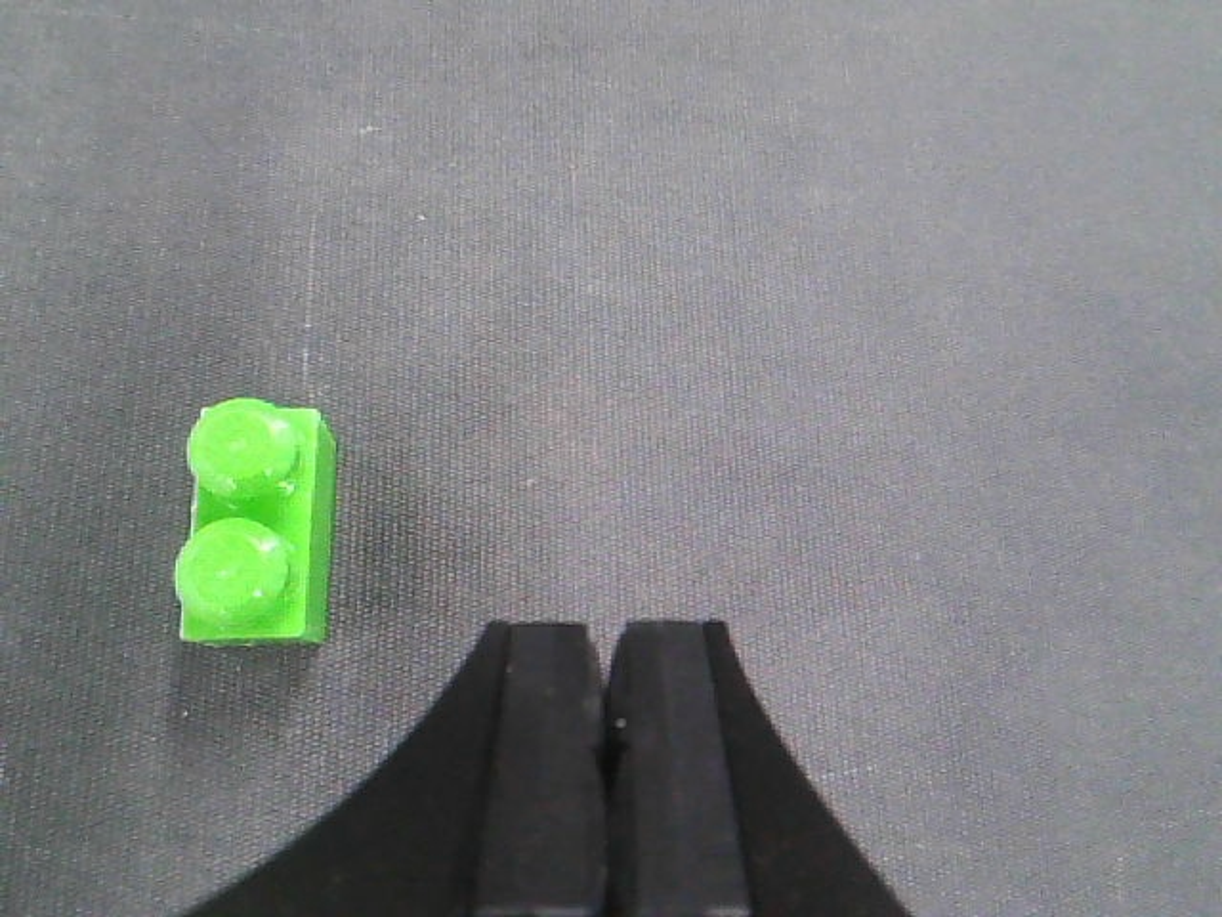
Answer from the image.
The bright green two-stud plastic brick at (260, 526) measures 4.0 cm across.
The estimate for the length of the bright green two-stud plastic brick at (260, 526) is 6.3 cm.
